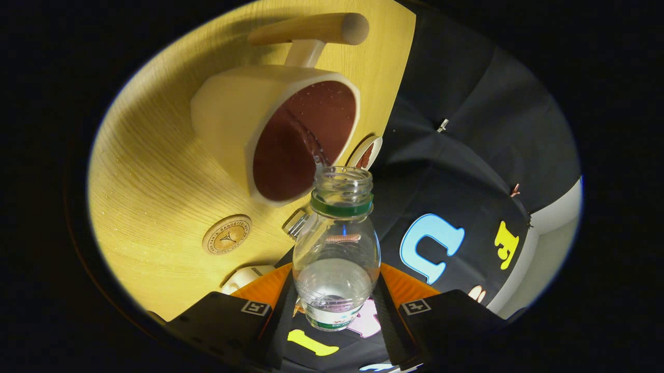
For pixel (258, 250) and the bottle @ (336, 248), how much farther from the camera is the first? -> 25.0 cm
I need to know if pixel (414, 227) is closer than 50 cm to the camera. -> no
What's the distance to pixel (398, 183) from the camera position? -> 74.8 cm
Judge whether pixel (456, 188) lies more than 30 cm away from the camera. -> yes
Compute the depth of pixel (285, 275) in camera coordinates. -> 11.2 cm
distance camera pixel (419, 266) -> 59.2 cm
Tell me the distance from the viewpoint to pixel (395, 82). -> 38.7 cm
